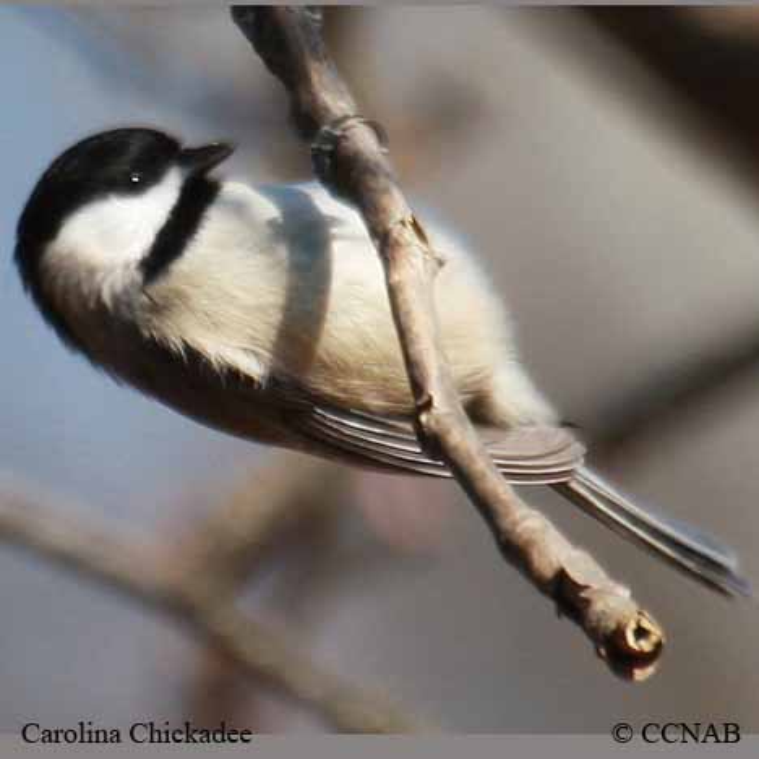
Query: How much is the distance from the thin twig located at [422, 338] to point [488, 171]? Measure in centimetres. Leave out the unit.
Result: 7.2
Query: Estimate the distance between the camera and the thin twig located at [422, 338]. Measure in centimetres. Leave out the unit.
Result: 28.6
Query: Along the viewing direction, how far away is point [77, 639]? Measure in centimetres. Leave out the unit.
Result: 33.7
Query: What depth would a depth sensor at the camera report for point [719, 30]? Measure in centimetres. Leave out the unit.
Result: 29.5
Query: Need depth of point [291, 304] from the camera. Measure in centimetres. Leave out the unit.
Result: 33.8
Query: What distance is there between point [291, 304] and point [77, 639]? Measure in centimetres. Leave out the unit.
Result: 6.7
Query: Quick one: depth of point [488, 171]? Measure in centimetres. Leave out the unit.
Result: 35.1
